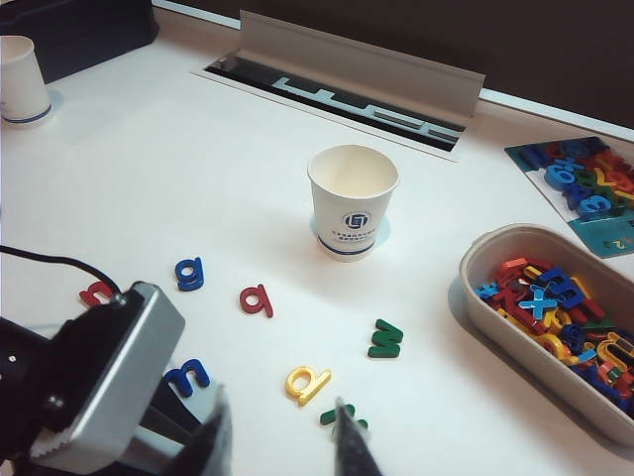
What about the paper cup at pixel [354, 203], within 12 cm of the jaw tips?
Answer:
nope
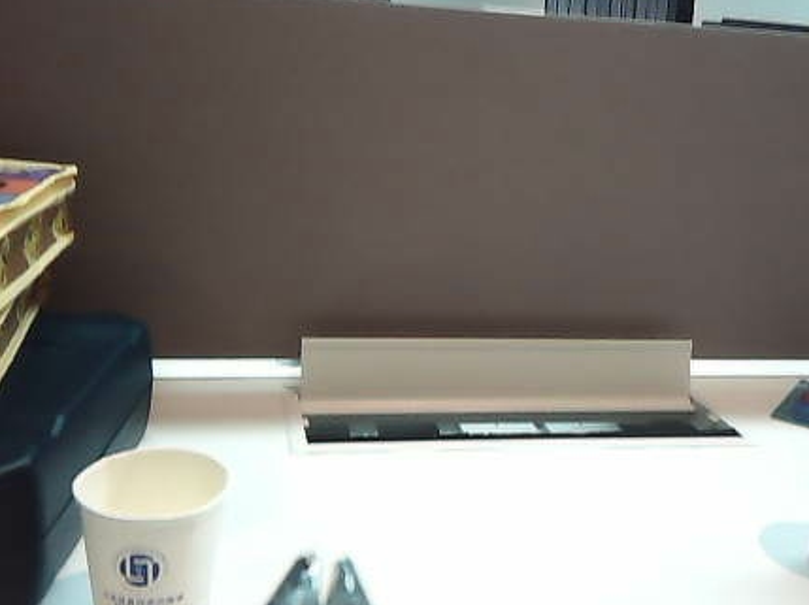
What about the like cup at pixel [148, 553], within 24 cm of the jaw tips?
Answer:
nope
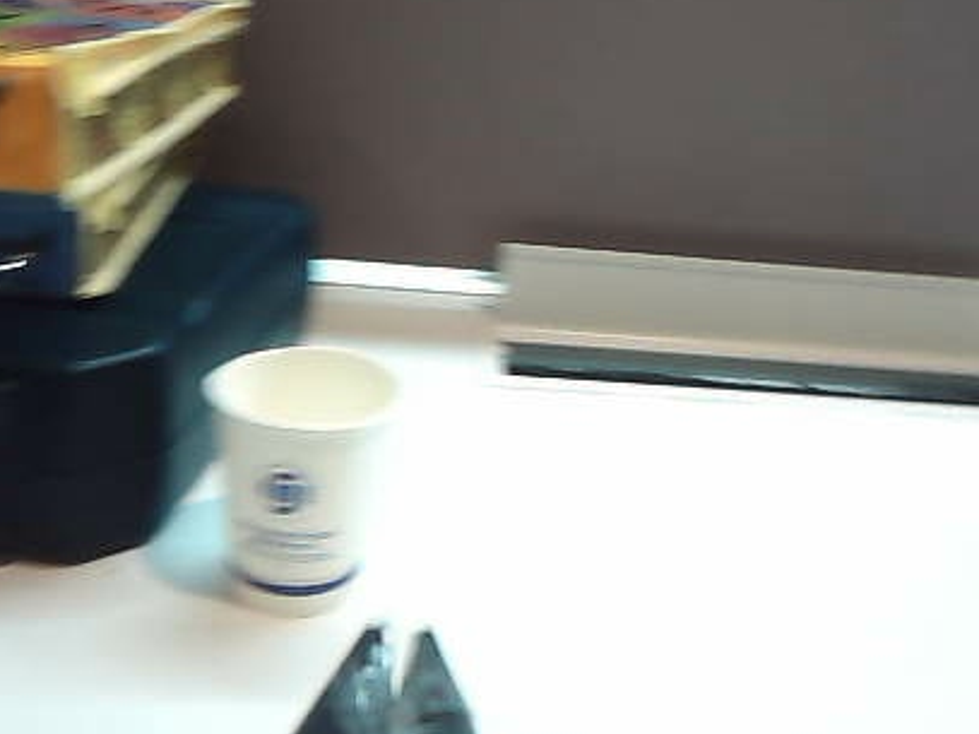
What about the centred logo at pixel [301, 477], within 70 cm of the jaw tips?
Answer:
yep
